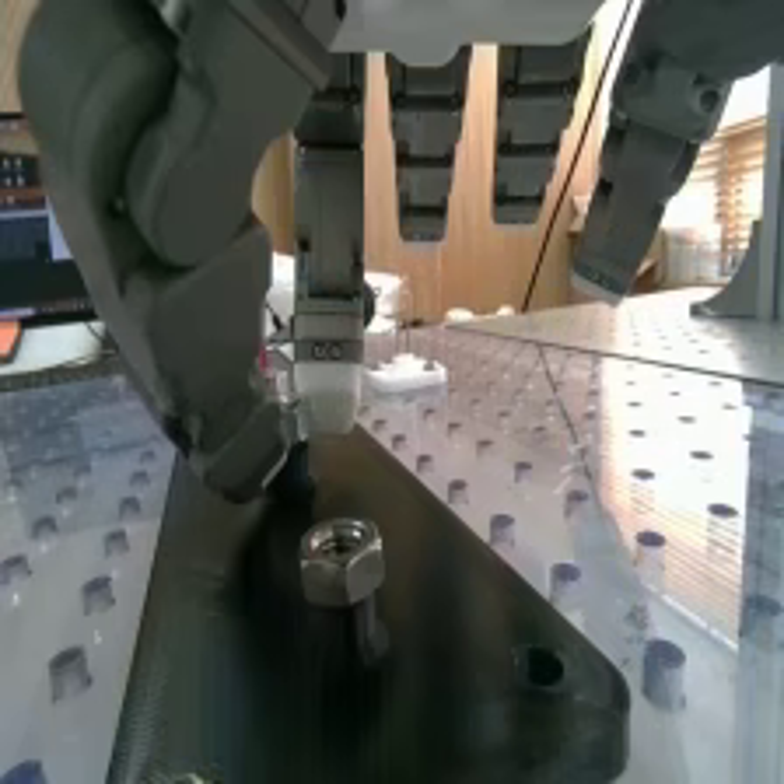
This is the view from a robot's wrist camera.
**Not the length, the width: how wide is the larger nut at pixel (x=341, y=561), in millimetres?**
12

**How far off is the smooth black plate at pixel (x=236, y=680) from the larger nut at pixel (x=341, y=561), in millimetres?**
22

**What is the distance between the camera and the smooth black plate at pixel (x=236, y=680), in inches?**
2.9

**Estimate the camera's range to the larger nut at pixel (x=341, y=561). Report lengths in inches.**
2.8

